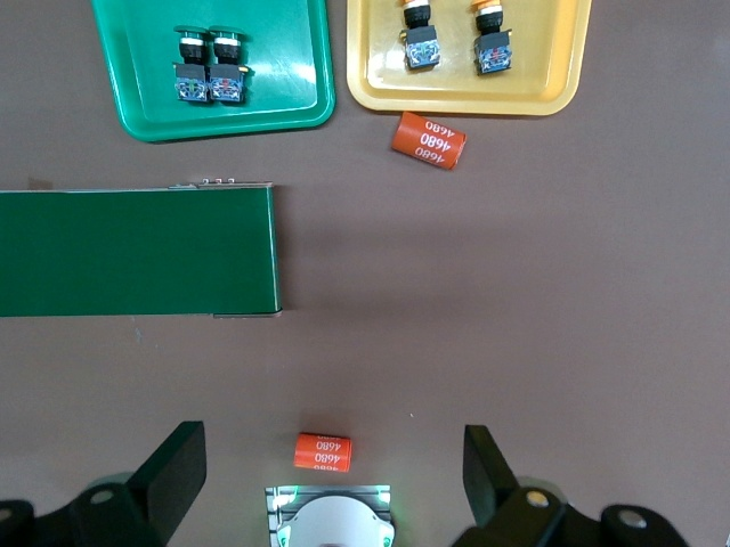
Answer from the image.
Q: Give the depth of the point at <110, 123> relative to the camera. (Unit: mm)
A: 536 millimeters
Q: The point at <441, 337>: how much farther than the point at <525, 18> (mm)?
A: 119 millimeters
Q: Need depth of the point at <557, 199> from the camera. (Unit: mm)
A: 567 millimeters
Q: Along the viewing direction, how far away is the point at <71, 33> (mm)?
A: 507 millimeters
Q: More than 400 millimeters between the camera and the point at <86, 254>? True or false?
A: true
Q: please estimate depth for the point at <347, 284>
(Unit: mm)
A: 598 millimeters
